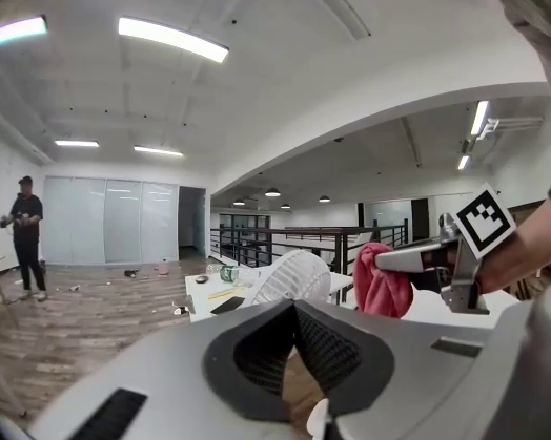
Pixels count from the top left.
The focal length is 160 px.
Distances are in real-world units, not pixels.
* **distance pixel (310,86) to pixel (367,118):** 3.6 ft
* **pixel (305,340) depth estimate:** 0.3 ft
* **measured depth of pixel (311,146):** 6.4 ft
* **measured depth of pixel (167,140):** 12.5 ft
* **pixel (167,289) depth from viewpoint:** 7.2 ft
